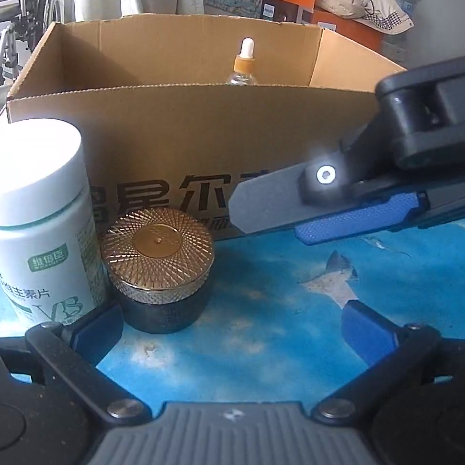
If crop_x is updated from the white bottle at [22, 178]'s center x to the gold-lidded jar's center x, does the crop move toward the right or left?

right

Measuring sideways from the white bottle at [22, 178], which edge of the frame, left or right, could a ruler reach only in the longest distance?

right

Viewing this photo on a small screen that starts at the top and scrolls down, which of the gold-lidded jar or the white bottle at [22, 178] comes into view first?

the white bottle

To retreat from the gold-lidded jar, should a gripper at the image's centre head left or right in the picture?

right

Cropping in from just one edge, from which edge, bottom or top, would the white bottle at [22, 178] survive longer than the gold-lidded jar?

bottom

